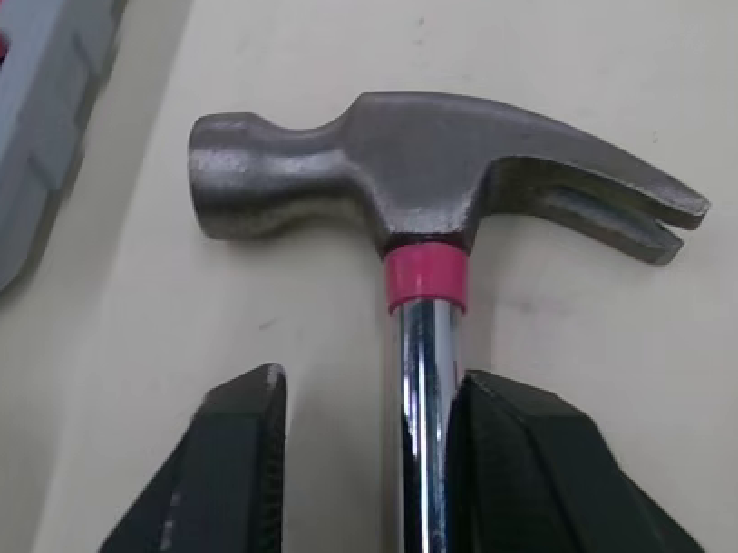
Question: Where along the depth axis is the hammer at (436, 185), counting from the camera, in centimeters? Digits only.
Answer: 10.9

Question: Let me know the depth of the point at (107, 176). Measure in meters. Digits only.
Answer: 0.124

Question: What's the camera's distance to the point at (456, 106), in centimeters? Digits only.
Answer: 11.4

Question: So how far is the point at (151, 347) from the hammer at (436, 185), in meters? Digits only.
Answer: 0.050

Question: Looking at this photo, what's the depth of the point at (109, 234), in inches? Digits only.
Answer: 4.7

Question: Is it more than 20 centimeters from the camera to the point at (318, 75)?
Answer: no

